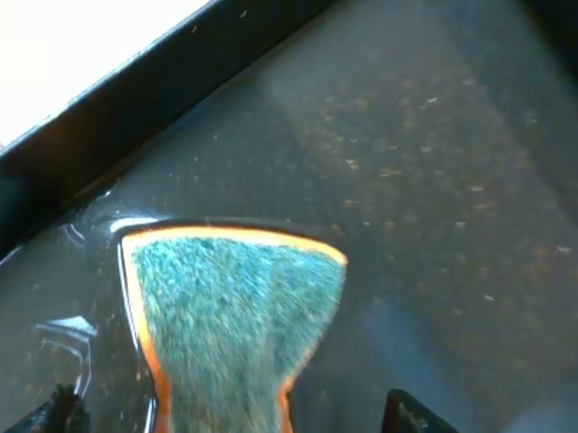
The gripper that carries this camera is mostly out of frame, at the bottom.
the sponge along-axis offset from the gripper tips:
1.8 centimetres.
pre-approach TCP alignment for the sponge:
0.0 centimetres right and 2.0 centimetres up.
